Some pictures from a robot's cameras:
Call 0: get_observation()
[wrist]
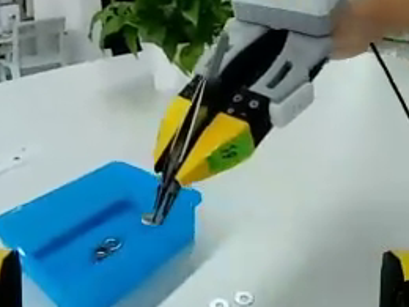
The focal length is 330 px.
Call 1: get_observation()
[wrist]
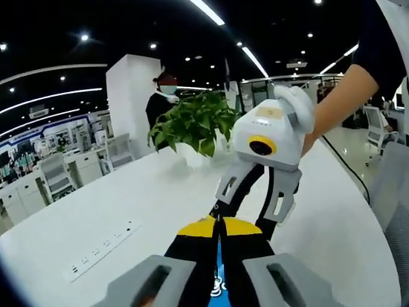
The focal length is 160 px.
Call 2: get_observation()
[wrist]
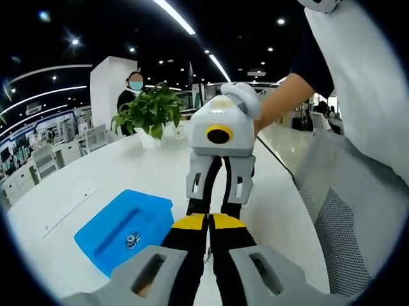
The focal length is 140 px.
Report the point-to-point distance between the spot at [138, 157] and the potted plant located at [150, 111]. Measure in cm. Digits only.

21.6

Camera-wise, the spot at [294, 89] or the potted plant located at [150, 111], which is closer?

spot at [294, 89]

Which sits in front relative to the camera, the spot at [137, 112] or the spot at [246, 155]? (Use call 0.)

spot at [246, 155]

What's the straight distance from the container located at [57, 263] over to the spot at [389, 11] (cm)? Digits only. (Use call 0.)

37.8

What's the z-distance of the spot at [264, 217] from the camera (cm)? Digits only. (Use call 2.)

21.9

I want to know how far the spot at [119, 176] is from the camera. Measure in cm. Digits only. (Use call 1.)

78.2

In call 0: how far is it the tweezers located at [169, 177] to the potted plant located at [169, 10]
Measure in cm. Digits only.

57.6

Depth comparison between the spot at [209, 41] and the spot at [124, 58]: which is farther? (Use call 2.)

spot at [209, 41]

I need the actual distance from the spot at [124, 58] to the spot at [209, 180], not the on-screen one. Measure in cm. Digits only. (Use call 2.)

405.7

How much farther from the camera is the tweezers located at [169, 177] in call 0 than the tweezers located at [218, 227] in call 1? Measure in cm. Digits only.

7.9

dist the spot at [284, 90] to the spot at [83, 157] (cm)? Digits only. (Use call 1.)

264.2

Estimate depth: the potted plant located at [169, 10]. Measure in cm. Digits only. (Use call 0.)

66.4

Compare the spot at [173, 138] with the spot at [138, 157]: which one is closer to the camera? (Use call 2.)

spot at [138, 157]

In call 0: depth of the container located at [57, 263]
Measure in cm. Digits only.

28.3

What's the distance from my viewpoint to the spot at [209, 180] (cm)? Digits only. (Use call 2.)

16.7

